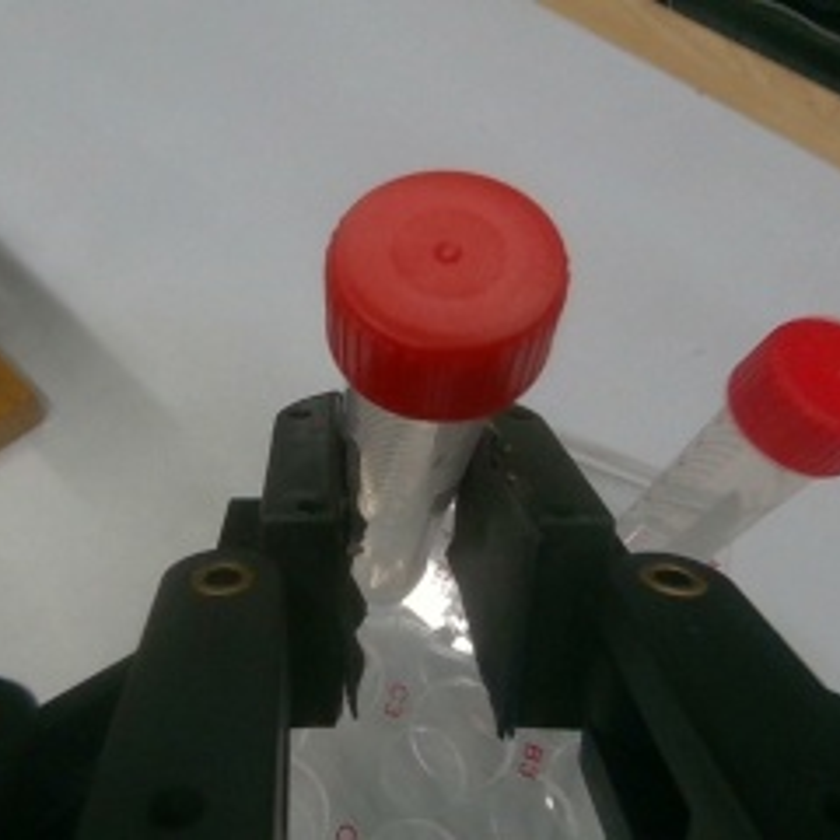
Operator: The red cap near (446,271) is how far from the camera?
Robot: Seen from the camera, the red cap near (446,271) lies at a depth of 5.1 cm.
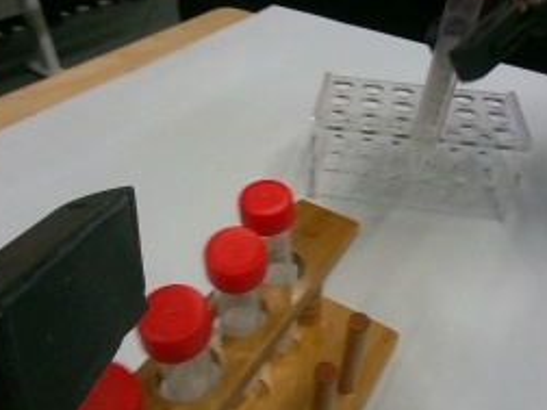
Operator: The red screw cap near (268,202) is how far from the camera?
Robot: Seen from the camera, the red screw cap near (268,202) lies at a depth of 17.4 cm.
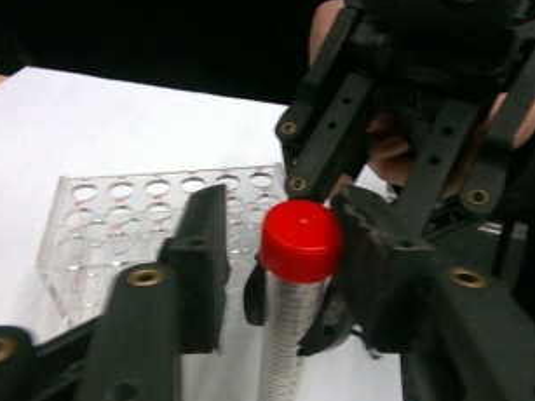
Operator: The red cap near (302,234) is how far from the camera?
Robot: Seen from the camera, the red cap near (302,234) lies at a depth of 9.3 cm.
